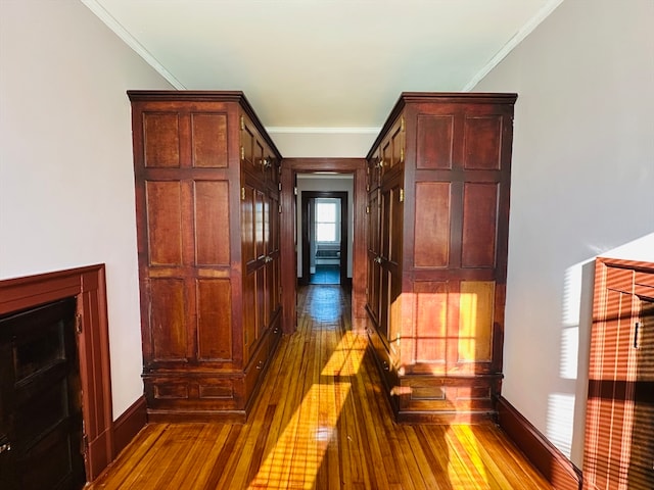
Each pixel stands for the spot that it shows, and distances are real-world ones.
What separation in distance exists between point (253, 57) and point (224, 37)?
28 centimetres

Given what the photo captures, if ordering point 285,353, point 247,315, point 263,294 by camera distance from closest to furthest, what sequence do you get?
point 247,315
point 263,294
point 285,353

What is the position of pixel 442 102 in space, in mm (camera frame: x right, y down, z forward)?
(780, -959, 2047)

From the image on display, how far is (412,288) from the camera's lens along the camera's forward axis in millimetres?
2148

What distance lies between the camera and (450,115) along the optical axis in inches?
81.2

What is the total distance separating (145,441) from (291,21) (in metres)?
2.86

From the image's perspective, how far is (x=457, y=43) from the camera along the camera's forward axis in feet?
6.90

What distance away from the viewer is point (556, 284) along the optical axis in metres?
1.70

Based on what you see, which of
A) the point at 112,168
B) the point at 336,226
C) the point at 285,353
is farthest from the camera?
the point at 336,226

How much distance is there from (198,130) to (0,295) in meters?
1.36

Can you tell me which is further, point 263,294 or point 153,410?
point 263,294

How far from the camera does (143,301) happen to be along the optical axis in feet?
7.05

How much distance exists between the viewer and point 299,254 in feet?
23.5

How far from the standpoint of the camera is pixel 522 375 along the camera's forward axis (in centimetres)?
198

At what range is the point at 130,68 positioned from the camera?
6.73 ft

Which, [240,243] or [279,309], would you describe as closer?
[240,243]

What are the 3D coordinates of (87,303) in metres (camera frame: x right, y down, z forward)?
(-1.35, 0.33, 1.71)

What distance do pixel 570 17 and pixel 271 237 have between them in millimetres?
2807

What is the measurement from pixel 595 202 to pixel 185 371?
2.65 m

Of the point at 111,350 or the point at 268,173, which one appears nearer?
the point at 111,350

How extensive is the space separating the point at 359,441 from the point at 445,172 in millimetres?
1901

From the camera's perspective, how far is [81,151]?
1.64m

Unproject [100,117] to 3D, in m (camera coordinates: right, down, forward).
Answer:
(-1.33, -0.75, 1.79)
